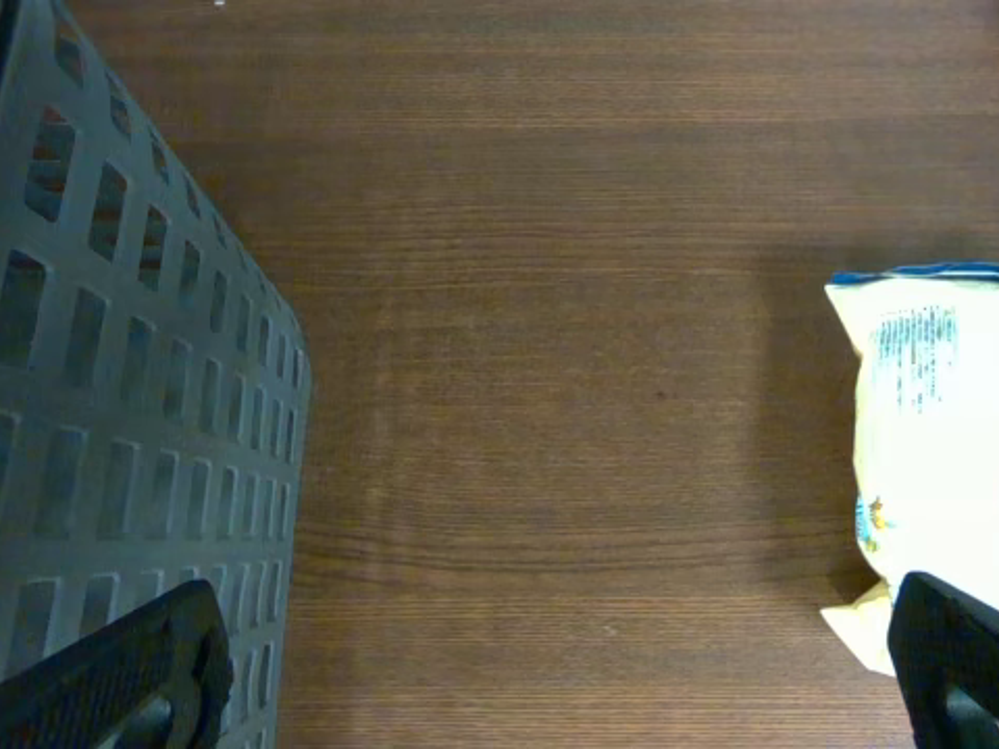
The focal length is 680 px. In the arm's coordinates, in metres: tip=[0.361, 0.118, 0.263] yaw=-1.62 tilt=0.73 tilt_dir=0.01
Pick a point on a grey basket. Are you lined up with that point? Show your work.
Grey basket: at (109, 402)
Spot straight below the gripper: (587, 578)
Offset right in the picture ~ -0.122 m
Offset up in the picture ~ 0.047 m
Picture right, in the arm's axes = (cos(yaw), sin(yaw)) = (cos(-1.62), sin(-1.62)) = (-0.049, -0.999)
Picture up, in the arm's axes = (-sin(yaw), cos(yaw)) = (0.999, -0.049)
Move = offset right * picture right + offset up * picture up = -0.122 * (-0.049, -0.999) + 0.047 * (0.999, -0.049) = (0.053, 0.120) m
Goal = tip + move = (0.361, 0.118) + (0.053, 0.120) = (0.414, 0.238) m
Length of the move = sqrt(0.053**2 + 0.120**2) = 0.131 m
Lined up (within 0.02 m)? 0.131 >= 0.02, so no
